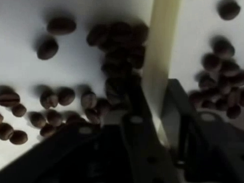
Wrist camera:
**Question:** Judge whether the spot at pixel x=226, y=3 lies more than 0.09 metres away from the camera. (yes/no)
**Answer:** Yes.

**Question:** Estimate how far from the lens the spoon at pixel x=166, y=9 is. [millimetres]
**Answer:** The depth is 140 millimetres.

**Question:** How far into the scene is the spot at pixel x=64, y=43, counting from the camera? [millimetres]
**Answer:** Depth: 156 millimetres.

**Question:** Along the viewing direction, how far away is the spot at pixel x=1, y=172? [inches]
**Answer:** Its depth is about 3.9 inches.

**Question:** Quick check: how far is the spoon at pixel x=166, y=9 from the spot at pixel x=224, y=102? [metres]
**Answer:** That's roughly 0.080 metres.

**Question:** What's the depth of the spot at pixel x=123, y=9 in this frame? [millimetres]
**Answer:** Looks like 147 millimetres.

